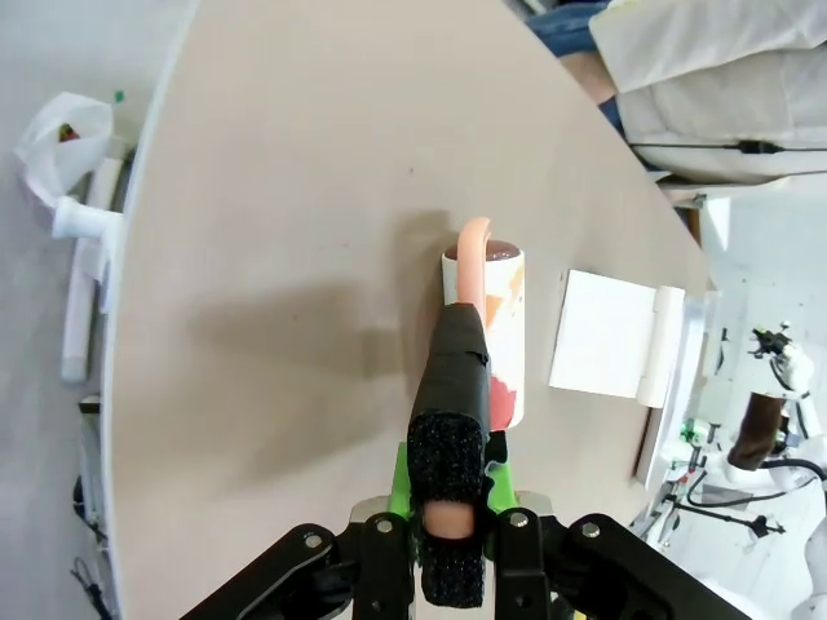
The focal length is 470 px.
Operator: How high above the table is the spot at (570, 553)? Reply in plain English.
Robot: Its height is 0.141 metres.
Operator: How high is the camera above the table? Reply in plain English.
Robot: The camera is at 0.170 metres.
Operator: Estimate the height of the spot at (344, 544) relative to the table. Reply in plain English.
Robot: Its height is 0.100 metres.
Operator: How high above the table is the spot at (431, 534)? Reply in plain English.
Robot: Its height is 0.107 metres.
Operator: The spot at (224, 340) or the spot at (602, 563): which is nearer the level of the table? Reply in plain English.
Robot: It's the spot at (224, 340).
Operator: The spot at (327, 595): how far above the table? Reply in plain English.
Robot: Its height is 0.103 metres.
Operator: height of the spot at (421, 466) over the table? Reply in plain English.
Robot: Its height is 0.102 metres.
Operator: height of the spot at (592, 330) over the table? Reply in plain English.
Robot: Its height is 0.025 metres.
